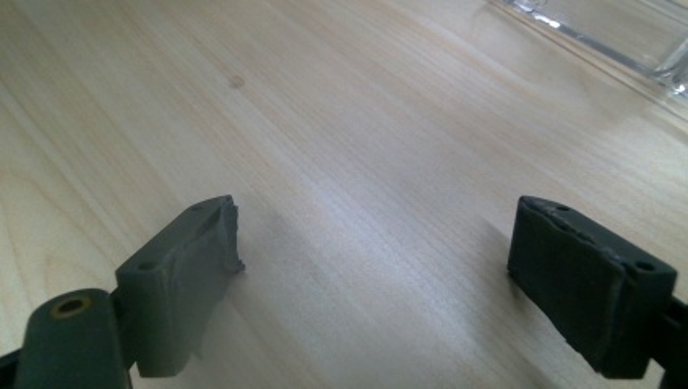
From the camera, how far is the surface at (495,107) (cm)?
It's roughly 12.8 cm from the lens.
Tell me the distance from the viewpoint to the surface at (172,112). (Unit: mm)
Close to 129 mm.
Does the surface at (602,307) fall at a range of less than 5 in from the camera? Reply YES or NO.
YES.
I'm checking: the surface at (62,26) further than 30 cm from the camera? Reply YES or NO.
NO.
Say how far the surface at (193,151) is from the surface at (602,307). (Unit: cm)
~11.9 cm
